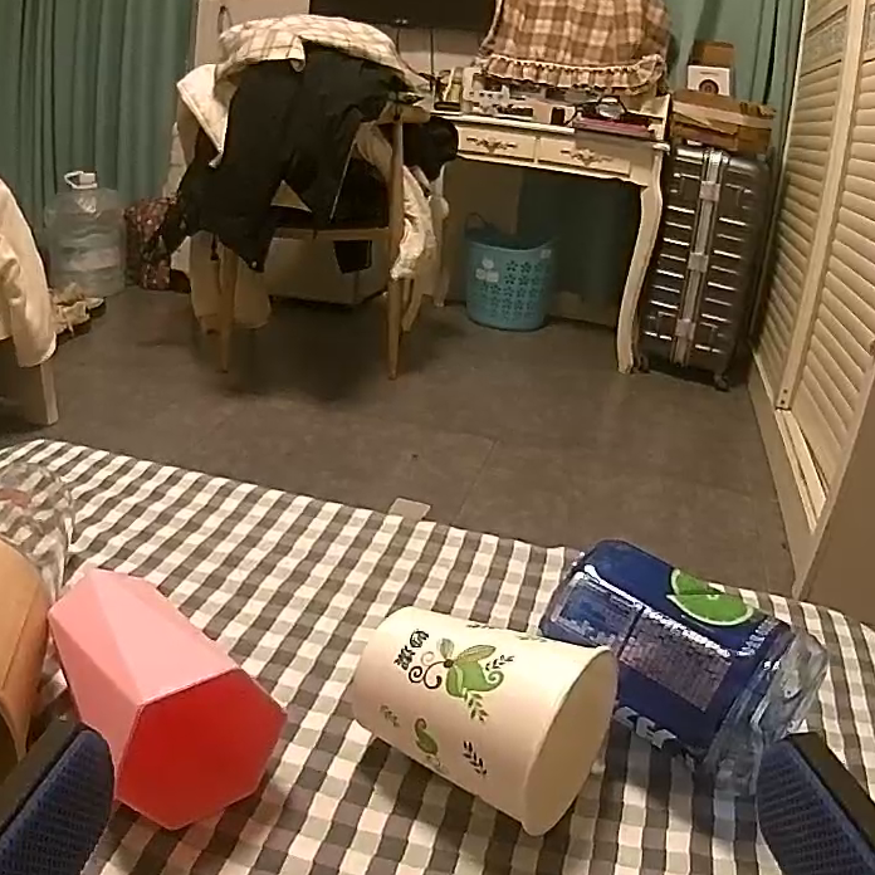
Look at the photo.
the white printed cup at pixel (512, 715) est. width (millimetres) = 58
